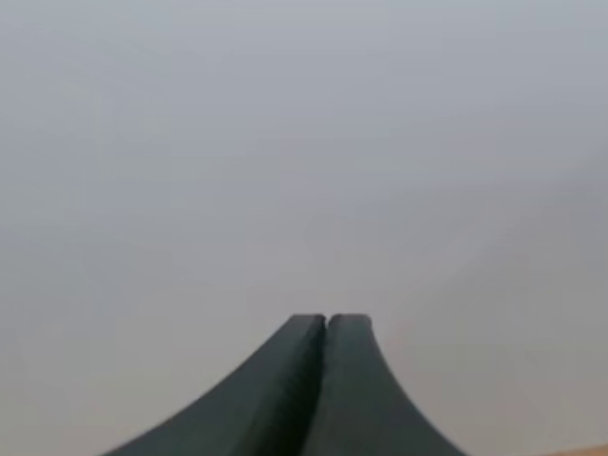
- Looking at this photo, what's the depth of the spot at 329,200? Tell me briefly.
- 51.8 centimetres, roughly.
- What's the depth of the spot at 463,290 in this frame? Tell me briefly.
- It's 55.0 centimetres away.
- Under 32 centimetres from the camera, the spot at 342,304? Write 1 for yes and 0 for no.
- 0
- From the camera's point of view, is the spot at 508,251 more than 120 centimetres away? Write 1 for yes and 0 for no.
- 0
